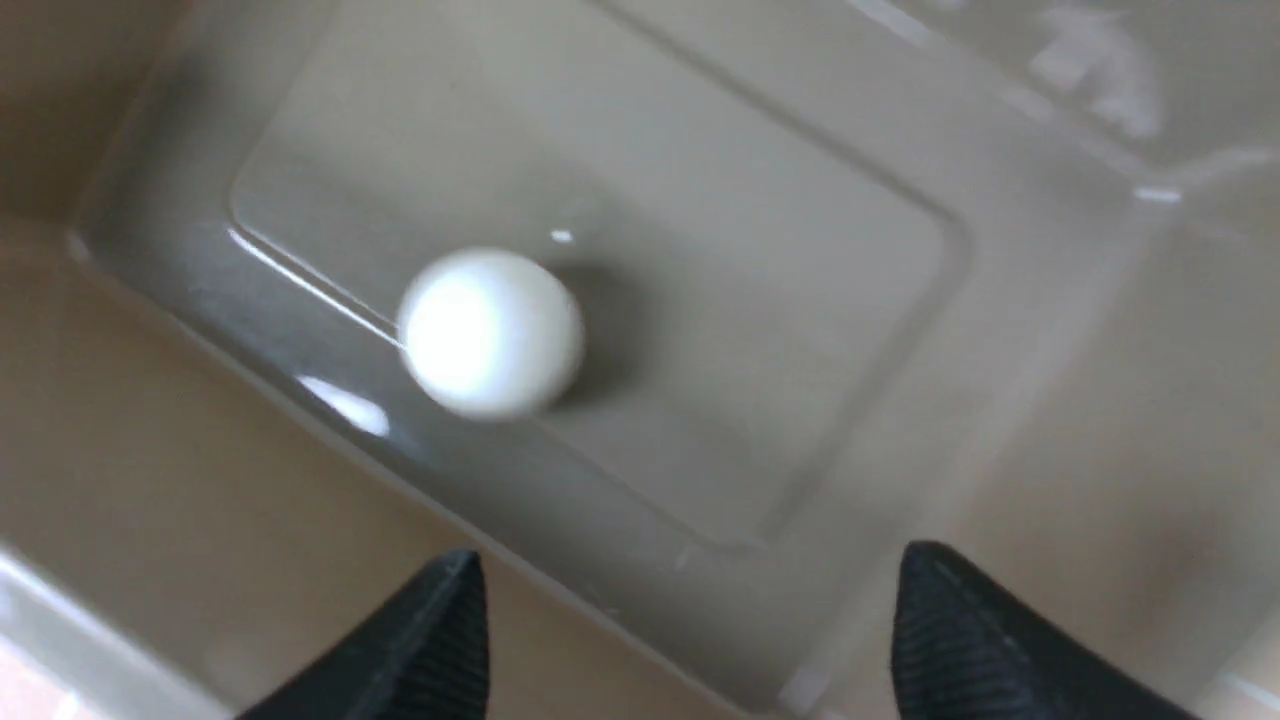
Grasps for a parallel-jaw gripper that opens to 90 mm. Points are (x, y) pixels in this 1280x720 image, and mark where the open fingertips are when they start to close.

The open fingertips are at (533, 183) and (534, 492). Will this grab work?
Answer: Yes

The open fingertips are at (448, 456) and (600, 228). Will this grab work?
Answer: Yes

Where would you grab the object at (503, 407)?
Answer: [[509, 459], [516, 215]]

